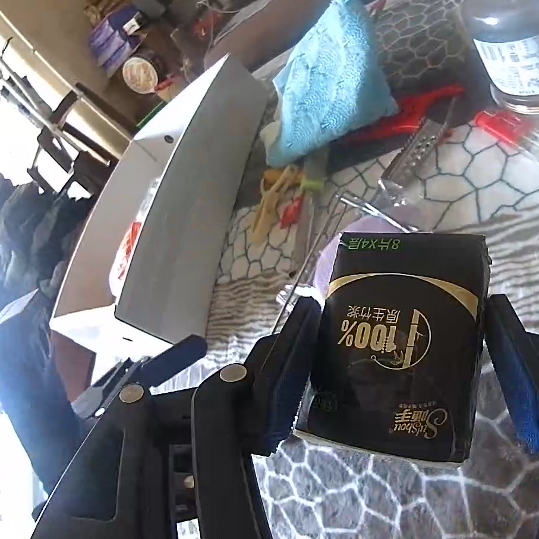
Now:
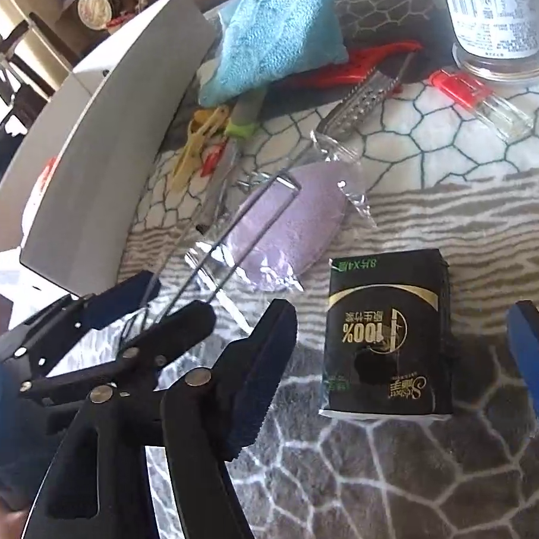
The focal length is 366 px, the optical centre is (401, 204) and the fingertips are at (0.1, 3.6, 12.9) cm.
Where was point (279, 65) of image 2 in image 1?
[337, 125]
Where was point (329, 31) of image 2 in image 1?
[377, 87]
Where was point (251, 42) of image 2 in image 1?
[308, 106]
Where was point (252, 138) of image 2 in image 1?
[325, 191]
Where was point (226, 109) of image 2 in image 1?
[296, 168]
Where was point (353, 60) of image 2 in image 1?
[404, 110]
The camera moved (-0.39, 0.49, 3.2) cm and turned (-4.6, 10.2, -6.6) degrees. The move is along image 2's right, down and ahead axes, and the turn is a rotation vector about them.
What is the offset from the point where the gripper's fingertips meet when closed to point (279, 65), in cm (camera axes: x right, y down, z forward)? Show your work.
Match in image 1: (337, 125)
Lens distortion: too large to triangulate
Depth ≈ 24.8 cm
Right of the camera ≈ -9.1 cm
Down from the camera ≈ -10.4 cm
From the fingertips = (right, down, depth) - fingertips = (-9.1, -10.4, 24.8) - (0.1, 3.6, 12.9) = (-9.2, -14.0, 11.9) cm
Would closing now pinch that exact spot? no
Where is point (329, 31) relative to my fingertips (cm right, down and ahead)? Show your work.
Match in image 1: (377, 87)
Lens distortion: too large to triangulate
Depth ≈ 24.6 cm
Right of the camera ≈ -5.3 cm
Down from the camera ≈ -12.9 cm
From the fingertips = (right, down, depth) - fingertips = (-5.3, -12.9, 24.6) - (0.1, 3.6, 12.9) = (-5.4, -16.5, 11.7) cm
Would closing now pinch that exact spot? no
